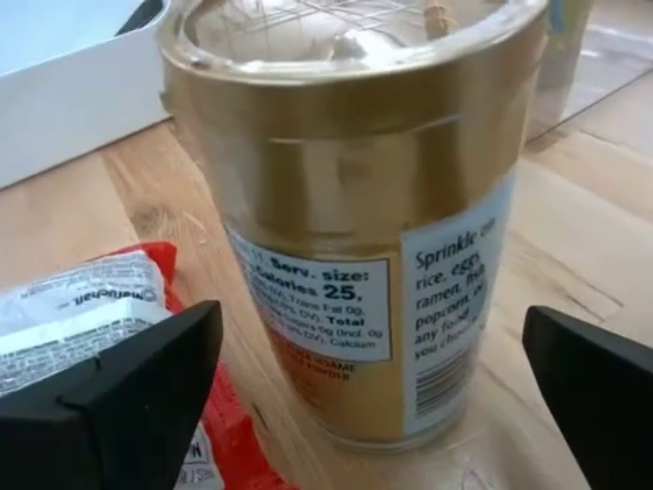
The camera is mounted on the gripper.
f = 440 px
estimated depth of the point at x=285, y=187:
6.5cm
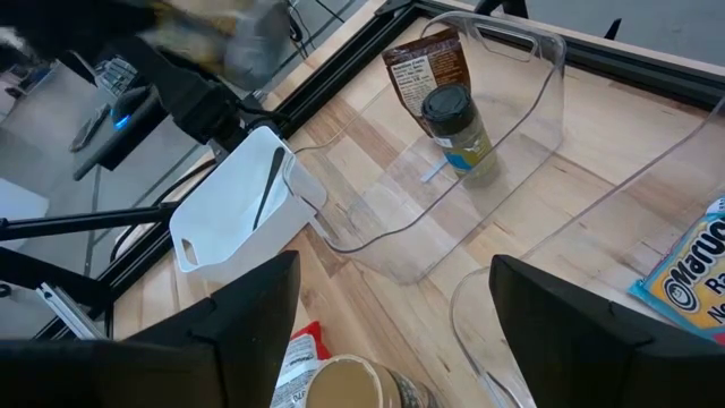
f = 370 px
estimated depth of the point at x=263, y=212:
52.8cm
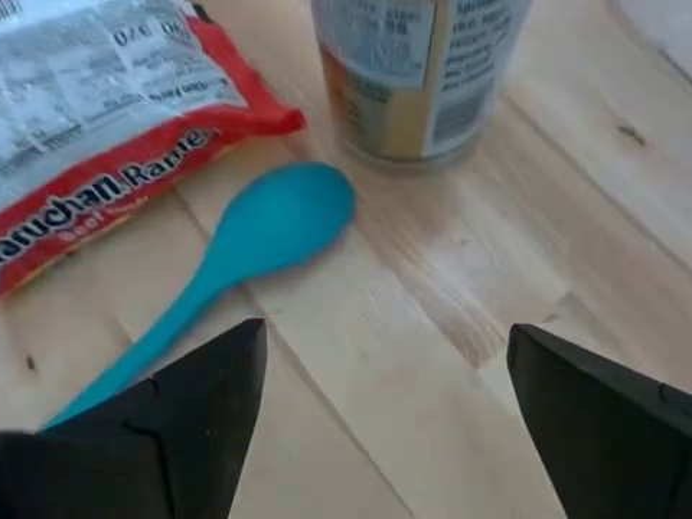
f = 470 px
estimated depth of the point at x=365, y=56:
11.6cm
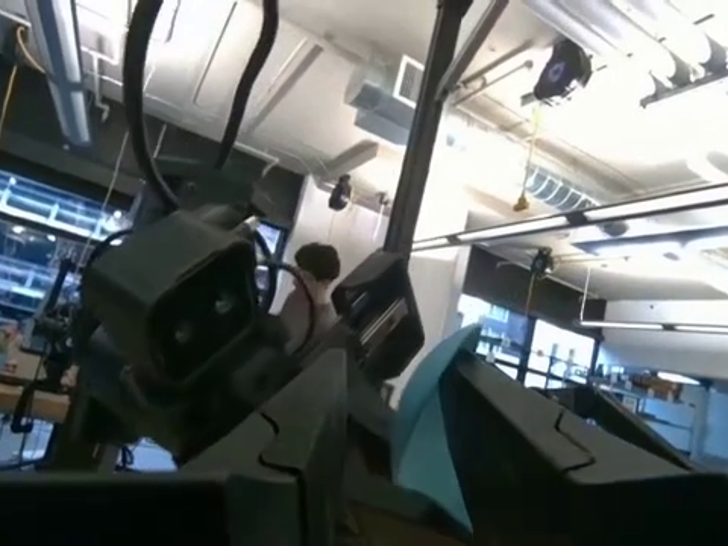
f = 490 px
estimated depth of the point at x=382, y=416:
17.1cm
